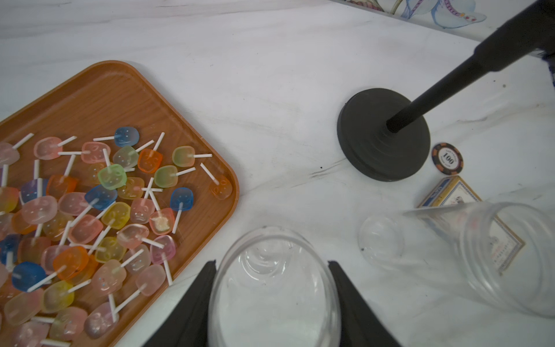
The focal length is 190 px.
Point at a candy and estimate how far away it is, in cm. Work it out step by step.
Pixel: (85, 231)
Edge pixels: (77, 223), (92, 239)
Apparent size = sqrt((92 - 77)**2 + (239 - 223)**2) = 22 px
True size ~ 2.1 cm
Distance from the camera = focal length * true size / apparent size = 190 * 2.1 / 22 = 18.1 cm
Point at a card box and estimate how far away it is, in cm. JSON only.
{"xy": [450, 195], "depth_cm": 21.3}
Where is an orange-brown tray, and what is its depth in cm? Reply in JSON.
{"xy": [104, 90], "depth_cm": 21.7}
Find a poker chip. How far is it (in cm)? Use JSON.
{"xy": [447, 158], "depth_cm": 24.4}
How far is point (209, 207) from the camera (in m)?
0.196
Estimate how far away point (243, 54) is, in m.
0.255
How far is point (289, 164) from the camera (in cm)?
22.1
